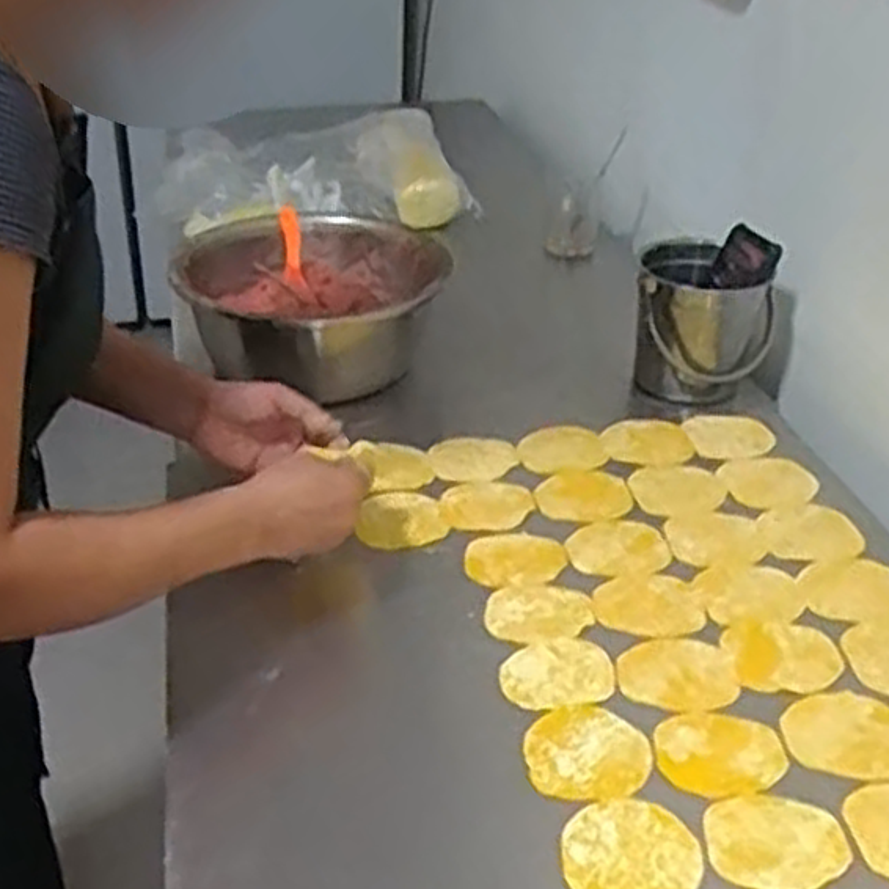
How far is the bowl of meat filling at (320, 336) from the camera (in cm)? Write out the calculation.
Edges: (170, 268), (452, 268)
True size ≈ 30.2 cm
Size in the image = 452 − 170 = 282 px
Focal length ≈ 1120 px
Depth = focal length × true size ÷ size in the image = 1120 × 30.2 ÷ 282 = 119.9 cm
